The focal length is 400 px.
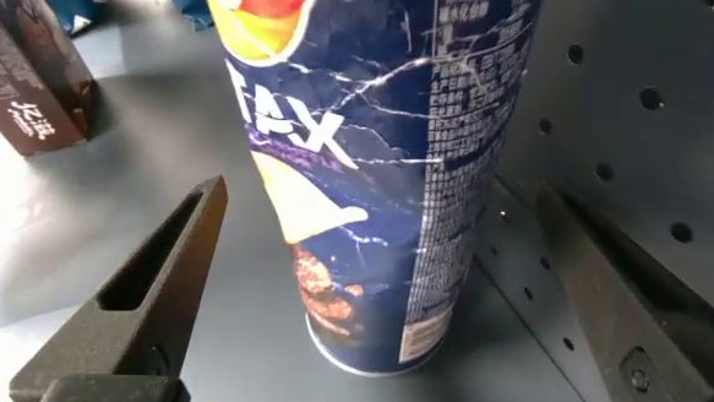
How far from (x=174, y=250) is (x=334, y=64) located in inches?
2.16

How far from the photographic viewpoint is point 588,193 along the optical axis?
124 mm

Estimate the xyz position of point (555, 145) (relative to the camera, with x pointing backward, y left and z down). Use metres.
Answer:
(-0.130, -0.065, -0.018)

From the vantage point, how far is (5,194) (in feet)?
0.85

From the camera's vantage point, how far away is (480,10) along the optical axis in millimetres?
62

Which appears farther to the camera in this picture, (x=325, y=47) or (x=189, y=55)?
(x=189, y=55)

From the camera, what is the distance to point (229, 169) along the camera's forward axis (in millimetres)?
278

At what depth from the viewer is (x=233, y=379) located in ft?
0.62

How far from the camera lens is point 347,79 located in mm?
71

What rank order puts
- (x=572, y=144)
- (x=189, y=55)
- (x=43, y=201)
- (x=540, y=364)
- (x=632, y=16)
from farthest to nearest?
(x=189, y=55), (x=43, y=201), (x=540, y=364), (x=572, y=144), (x=632, y=16)

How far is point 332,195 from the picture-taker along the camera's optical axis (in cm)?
9.6

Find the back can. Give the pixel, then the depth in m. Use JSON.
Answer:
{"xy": [381, 167], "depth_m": 0.085}

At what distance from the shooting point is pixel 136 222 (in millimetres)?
248

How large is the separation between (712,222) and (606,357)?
0.135 feet

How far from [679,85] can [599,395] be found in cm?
12.8

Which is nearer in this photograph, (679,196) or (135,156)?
(679,196)

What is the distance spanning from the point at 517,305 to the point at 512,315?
13 mm

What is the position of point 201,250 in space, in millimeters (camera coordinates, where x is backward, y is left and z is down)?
(-101, 39, 13)
